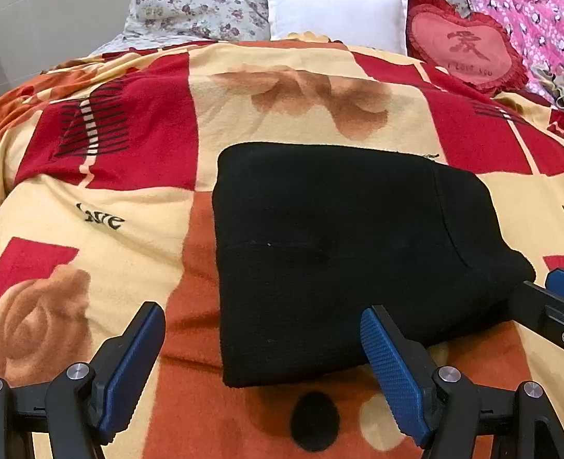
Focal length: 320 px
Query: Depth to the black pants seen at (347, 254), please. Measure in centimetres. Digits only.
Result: 17.3
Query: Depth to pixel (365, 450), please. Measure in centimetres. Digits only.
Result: 13.4
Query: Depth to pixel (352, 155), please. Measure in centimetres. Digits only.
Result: 20.3
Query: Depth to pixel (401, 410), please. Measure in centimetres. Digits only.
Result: 7.5
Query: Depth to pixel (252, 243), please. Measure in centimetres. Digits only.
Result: 16.1
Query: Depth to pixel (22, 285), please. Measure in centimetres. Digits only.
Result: 18.4
